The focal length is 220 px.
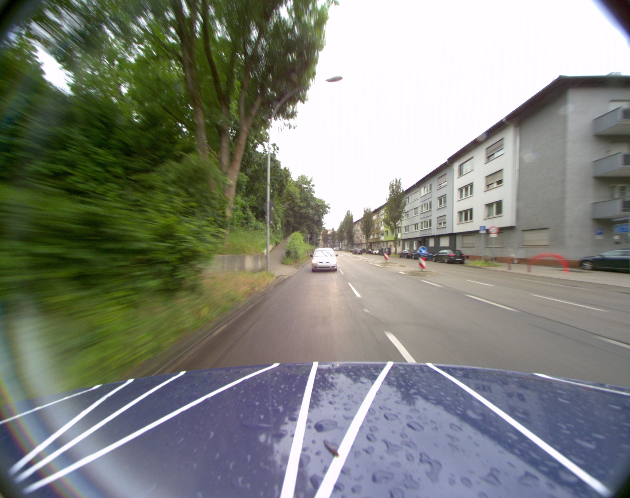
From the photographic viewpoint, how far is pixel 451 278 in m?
10.7

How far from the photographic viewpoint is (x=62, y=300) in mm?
3043

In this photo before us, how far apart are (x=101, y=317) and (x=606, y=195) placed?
2707 cm

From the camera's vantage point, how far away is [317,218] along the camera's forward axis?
39710mm

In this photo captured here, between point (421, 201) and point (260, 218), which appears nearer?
point (260, 218)

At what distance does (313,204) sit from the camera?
39880 millimetres

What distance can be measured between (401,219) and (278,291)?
38347 mm

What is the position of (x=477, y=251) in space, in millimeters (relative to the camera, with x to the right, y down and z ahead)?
(18298, -48, 25013)

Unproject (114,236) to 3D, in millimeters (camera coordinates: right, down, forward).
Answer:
(-3281, -247, 3602)

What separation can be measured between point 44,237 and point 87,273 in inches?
25.6

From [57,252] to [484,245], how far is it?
98.8 feet

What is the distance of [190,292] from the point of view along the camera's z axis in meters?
4.91

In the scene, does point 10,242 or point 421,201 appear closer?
point 10,242

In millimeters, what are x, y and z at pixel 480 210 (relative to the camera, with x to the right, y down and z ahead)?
(17824, -4427, 24072)

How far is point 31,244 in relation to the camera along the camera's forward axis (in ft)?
8.70

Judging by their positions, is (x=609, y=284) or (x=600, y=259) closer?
(x=609, y=284)

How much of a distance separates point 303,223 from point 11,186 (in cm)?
3410

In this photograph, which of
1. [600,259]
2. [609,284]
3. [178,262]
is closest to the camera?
[178,262]

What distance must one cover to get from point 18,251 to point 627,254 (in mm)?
21967

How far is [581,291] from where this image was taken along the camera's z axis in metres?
7.90

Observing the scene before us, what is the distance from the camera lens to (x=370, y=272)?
13.4 m

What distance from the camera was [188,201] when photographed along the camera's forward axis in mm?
7907

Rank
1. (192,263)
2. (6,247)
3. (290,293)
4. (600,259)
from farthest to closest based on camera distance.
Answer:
1. (600,259)
2. (290,293)
3. (192,263)
4. (6,247)
